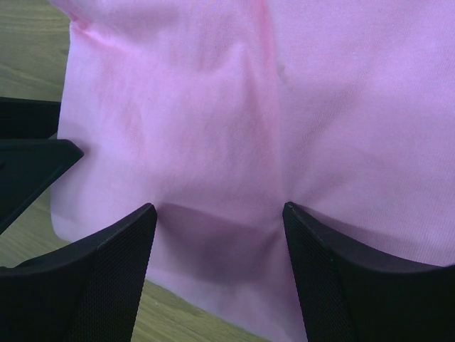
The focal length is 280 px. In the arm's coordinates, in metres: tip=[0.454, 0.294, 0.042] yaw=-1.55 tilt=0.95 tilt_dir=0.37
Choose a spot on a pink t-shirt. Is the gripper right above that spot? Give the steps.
Pink t-shirt: at (217, 112)
Where the gripper would land: (221, 208)
Error right in the picture ≈ 0.000 m
Error up in the picture ≈ 0.051 m
Picture right, in the arm's axes = (cos(yaw), sin(yaw)) = (cos(-1.55), sin(-1.55)) = (0.021, -1.000)
Picture up, in the arm's axes = (-sin(yaw), cos(yaw)) = (1.000, 0.021)
Move = error right × picture right + error up × picture up = 0.000 × (0.021, -1.000) + 0.051 × (1.000, 0.021) = (0.051, 0.001) m
Goal = tip + move = (0.454, 0.294) + (0.051, 0.001) = (0.505, 0.295) m
Length of the move = √(0.051² + 0.001²) = 0.051 m
Lined up (within 0.02 m)? 0.051 ≥ 0.02, so no
